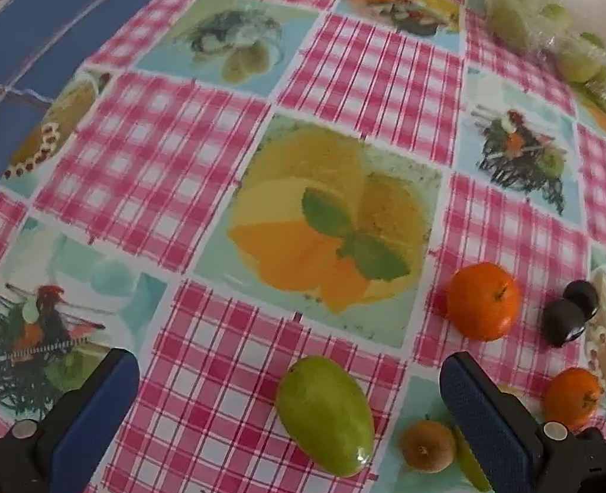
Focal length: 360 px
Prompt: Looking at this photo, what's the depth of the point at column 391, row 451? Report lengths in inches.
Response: About 6.1in.

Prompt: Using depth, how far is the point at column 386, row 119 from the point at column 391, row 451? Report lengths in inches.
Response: About 7.8in.

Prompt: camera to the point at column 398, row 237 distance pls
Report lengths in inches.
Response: About 7.7in.

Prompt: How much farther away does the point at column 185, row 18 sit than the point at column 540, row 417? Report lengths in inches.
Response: About 3.6in.

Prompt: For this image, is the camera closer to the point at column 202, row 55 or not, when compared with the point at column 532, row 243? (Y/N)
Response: N.

